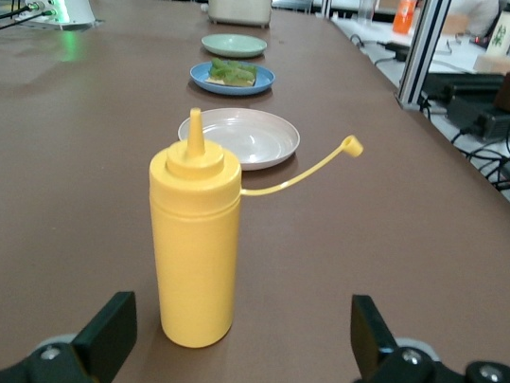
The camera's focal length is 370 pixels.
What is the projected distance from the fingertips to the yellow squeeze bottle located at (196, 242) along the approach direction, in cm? approximately 8.1 cm
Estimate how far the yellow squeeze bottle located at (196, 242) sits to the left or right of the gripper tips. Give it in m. left by 0.038 m
